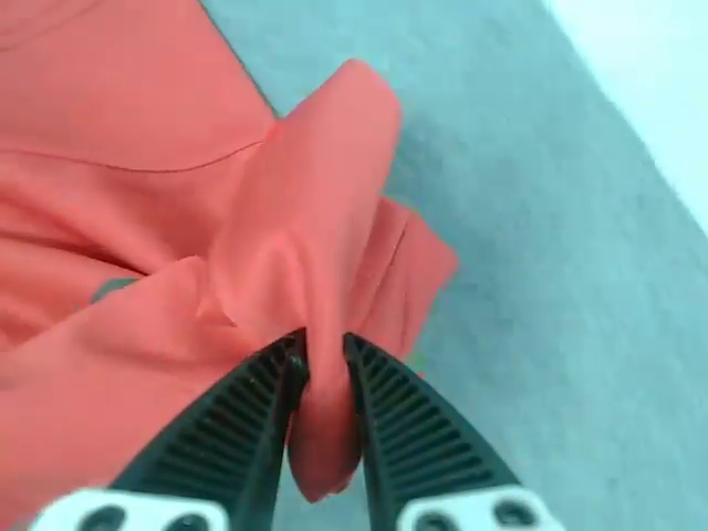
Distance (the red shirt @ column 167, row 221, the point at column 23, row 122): 7.4 cm
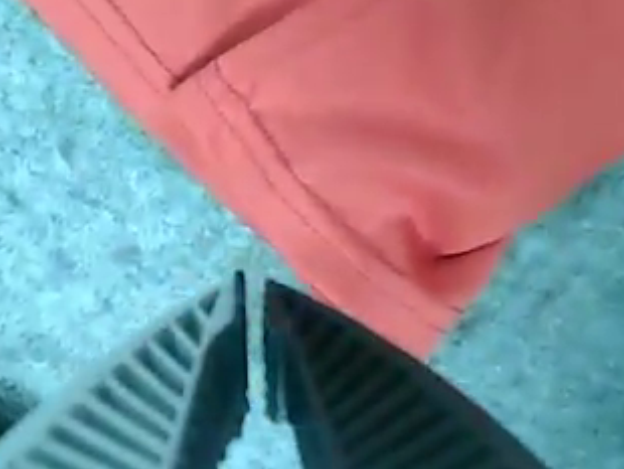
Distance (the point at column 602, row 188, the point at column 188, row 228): 10.6 cm
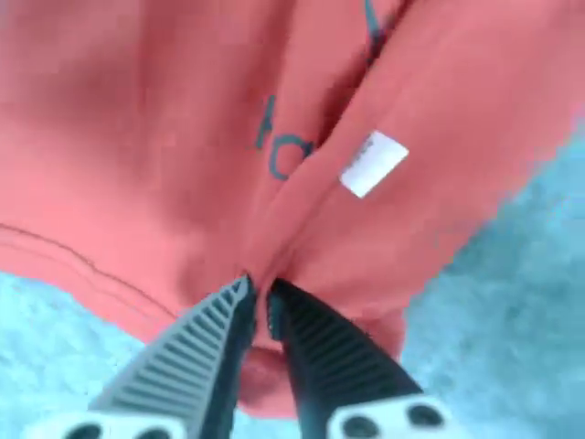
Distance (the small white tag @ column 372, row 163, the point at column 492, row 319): 9.1 cm
